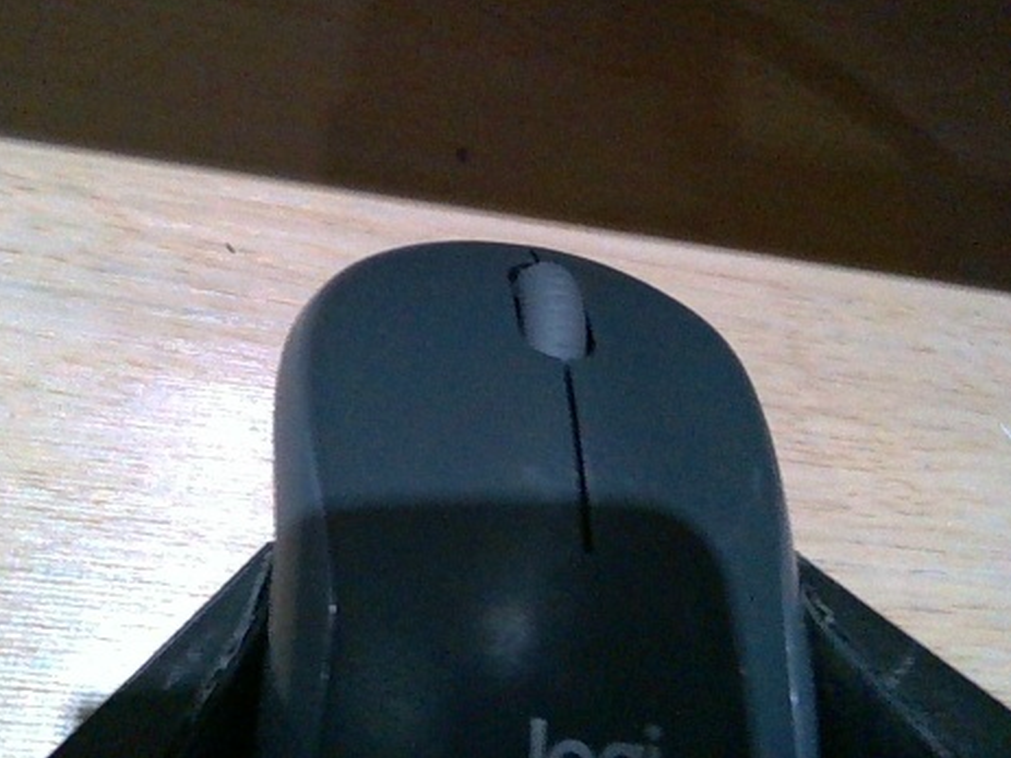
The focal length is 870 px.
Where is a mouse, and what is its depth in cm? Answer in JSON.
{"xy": [540, 687], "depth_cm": 7.2}
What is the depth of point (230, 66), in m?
0.134
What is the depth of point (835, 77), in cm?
15.6
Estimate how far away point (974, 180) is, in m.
0.152
